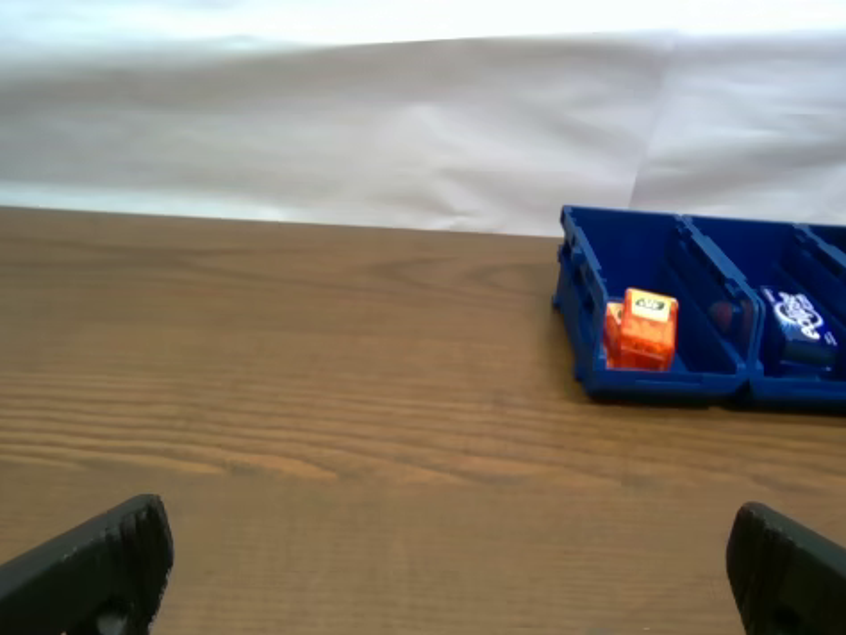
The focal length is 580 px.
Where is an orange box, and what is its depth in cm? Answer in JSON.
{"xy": [650, 314], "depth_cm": 39.9}
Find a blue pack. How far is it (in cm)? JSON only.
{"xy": [800, 346], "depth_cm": 38.9}
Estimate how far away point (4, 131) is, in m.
0.58
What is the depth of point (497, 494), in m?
0.32
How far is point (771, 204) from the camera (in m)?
0.60
